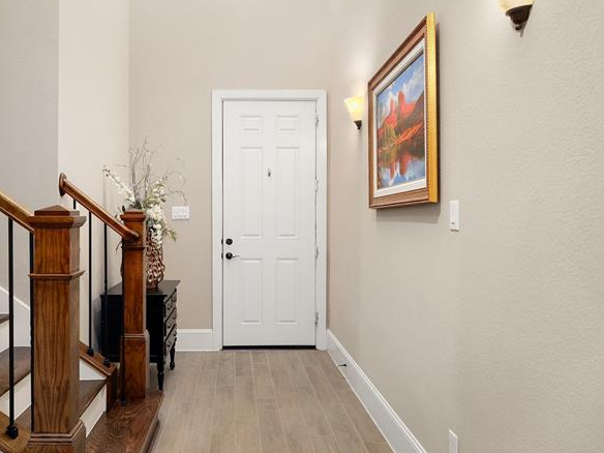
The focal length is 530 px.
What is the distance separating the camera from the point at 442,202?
7.34ft

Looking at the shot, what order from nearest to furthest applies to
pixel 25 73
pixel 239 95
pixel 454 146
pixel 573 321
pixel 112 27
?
pixel 573 321 < pixel 454 146 < pixel 25 73 < pixel 112 27 < pixel 239 95

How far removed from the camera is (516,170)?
166cm

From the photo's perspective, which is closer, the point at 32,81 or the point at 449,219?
the point at 449,219

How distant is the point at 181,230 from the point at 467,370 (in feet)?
10.6

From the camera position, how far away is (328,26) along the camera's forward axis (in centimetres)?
488

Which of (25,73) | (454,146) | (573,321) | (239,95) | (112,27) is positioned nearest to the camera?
(573,321)

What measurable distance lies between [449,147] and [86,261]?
2524 mm

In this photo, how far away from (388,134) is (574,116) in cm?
160

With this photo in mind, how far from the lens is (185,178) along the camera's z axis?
4.69 m

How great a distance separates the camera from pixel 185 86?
15.4 ft

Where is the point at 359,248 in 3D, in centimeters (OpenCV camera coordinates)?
(38, 15, 376)

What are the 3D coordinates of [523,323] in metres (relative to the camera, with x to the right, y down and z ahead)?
(0.63, 0.28, 1.62)

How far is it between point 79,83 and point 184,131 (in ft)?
5.20

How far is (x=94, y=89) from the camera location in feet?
11.5

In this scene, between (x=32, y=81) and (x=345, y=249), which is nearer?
(x=32, y=81)

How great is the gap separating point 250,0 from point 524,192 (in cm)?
391

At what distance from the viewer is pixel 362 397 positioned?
3.55 metres

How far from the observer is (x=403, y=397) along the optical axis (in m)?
2.74

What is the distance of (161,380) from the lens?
3532 mm

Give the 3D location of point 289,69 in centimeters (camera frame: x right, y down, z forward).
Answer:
(-13, -144, 483)

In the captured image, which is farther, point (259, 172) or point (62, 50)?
point (259, 172)

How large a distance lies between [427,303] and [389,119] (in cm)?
105
